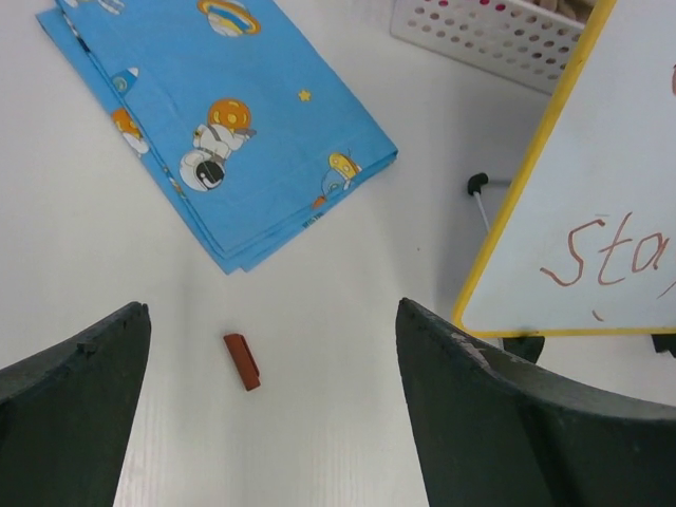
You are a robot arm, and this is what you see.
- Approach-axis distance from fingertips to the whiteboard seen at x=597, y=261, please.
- roughly 10.9cm
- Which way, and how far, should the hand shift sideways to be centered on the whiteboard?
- right 21.9cm
